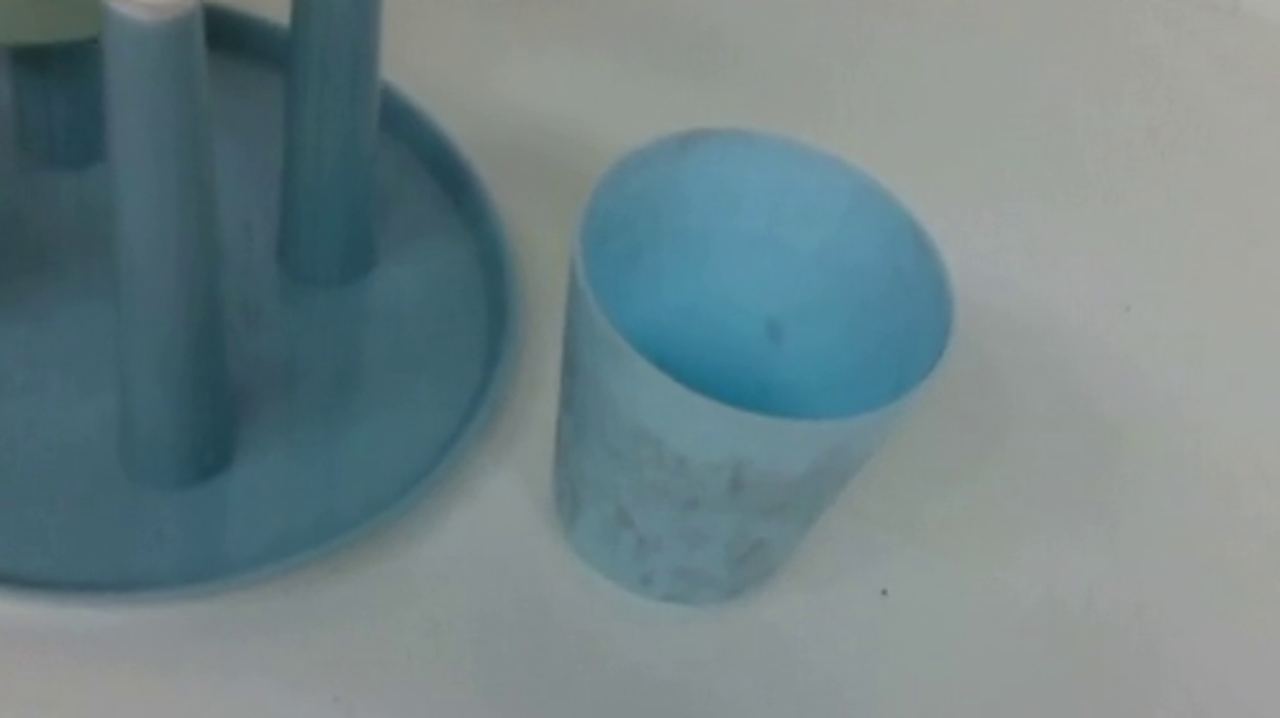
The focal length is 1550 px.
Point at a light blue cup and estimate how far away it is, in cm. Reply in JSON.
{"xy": [760, 301], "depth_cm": 35.0}
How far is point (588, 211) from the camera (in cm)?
30.4
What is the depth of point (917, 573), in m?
0.384
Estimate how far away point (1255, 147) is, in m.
0.515
